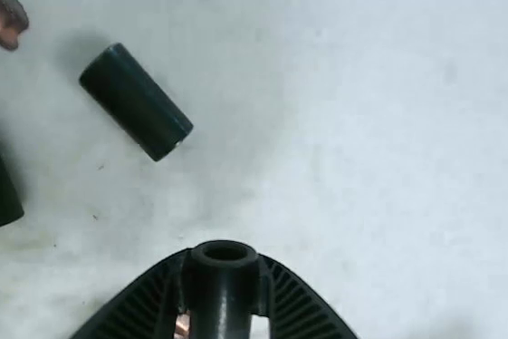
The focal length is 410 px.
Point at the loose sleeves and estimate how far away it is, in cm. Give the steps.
Position in the image: (136, 101)
Edge pixels: (116, 120), (156, 83)
Span in the image = sqrt((156 - 116)^2 + (120 - 83)^2) = 54 px
Actual span: about 1.8 cm
Depth = focal length * actual span / span in the image = 410 * 1.8 / 54 = 13.7 cm
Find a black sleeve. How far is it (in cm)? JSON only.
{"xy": [223, 316], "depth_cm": 11.9}
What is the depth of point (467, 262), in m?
0.182
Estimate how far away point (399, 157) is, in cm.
16.4
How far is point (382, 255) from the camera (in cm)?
17.4
